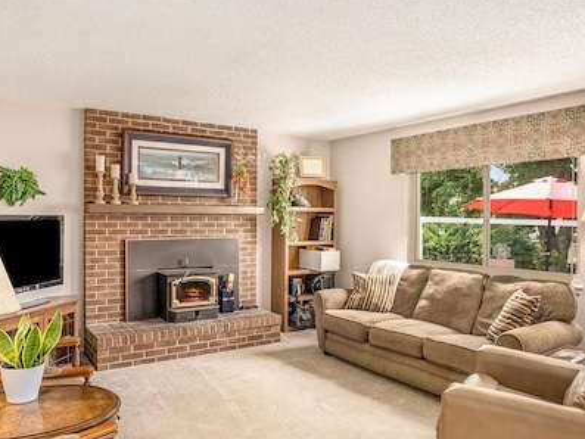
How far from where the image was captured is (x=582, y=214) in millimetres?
3848

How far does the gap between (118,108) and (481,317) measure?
3.79 metres

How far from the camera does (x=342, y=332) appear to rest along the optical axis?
182 inches

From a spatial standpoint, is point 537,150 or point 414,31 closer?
point 414,31

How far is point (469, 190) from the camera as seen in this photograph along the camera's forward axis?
500 centimetres

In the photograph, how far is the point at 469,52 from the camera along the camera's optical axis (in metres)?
3.05

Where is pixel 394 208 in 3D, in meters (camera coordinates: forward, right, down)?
(5.66, 1.15, -0.12)

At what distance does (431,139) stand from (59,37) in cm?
358

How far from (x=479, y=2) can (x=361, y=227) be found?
12.9 feet

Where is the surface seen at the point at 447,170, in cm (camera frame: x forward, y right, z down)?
(516, 160, -51)

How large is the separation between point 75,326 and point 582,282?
14.1ft

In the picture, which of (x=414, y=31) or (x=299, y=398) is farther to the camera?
(x=299, y=398)

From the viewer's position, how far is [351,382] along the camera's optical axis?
13.6 feet

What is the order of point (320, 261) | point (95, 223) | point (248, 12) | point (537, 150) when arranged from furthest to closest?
point (320, 261) > point (95, 223) > point (537, 150) > point (248, 12)

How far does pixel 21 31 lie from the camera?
2863mm

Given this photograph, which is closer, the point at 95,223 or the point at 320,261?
the point at 95,223

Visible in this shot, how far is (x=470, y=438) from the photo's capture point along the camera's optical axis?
2212 mm

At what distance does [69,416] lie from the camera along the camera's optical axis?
6.23ft

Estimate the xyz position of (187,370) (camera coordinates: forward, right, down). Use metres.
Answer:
(4.47, -0.92, 1.33)

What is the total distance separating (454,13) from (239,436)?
8.86ft

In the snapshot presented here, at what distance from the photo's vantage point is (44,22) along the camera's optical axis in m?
2.71

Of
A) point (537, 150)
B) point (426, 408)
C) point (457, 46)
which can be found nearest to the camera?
point (457, 46)

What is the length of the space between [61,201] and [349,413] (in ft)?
10.8
